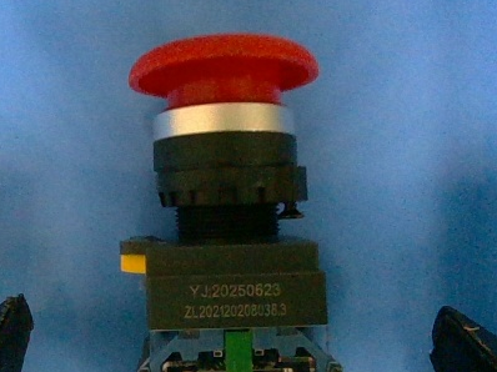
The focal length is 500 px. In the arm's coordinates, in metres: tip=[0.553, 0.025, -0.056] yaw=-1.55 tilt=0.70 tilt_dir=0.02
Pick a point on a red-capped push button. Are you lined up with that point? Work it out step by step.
Red-capped push button: pixel (222, 265)
Going straight down, the gripper lands at: (221, 302)
Offset right in the picture ≈ -0.002 m
Offset up in the picture ≈ 0.006 m
Picture right, in the arm's axes = (cos(yaw), sin(yaw)) = (cos(-1.55), sin(-1.55)) = (0.021, -1.000)
Picture up, in the arm's axes = (-sin(yaw), cos(yaw)) = (1.000, 0.021)
Move = offset right × picture right + offset up × picture up = -0.002 × (0.021, -1.000) + 0.006 × (1.000, 0.021) = (0.006, 0.002) m
Target = tip + move = (0.553, 0.025) + (0.006, 0.002) = (0.559, 0.027) m
Distance to move = √(0.006² + 0.002²) = 0.006 m
Lined up (within 0.02 m)? 0.006 < 0.02, so yes
